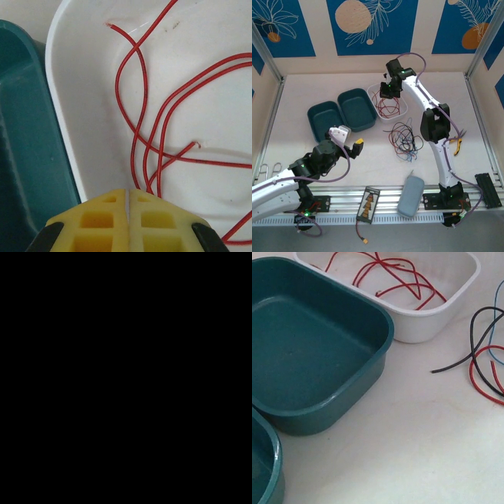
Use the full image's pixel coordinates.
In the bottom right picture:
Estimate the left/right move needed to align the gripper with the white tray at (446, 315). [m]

0.088 metres to the right.

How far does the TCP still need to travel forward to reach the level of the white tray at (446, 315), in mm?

267 millimetres.

